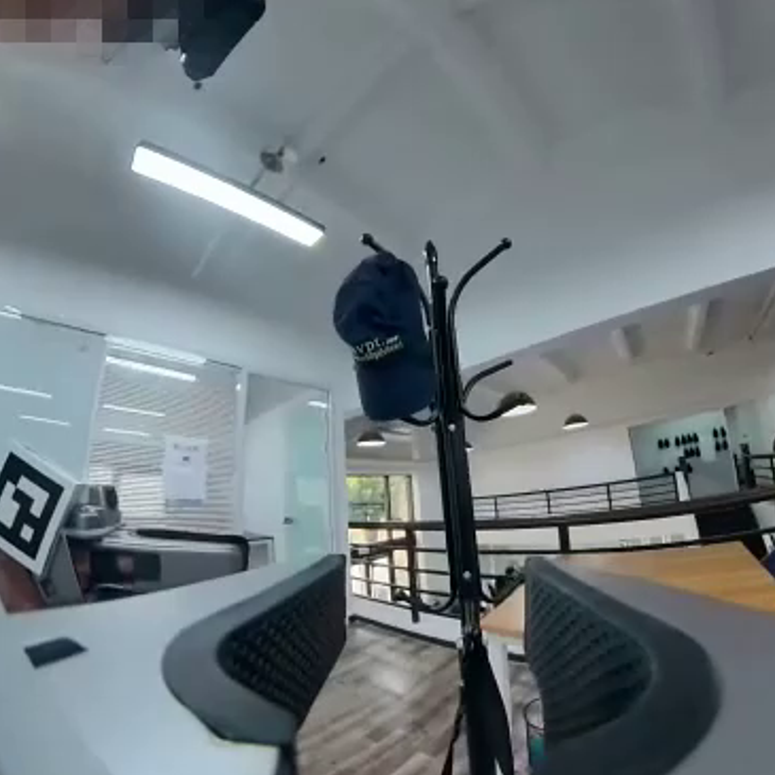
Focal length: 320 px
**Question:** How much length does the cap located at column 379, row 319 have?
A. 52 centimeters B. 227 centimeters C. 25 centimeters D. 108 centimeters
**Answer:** C

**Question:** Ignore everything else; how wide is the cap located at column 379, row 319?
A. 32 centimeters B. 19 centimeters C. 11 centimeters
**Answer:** C

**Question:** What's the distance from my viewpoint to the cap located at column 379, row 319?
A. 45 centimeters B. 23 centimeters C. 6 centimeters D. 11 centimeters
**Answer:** A

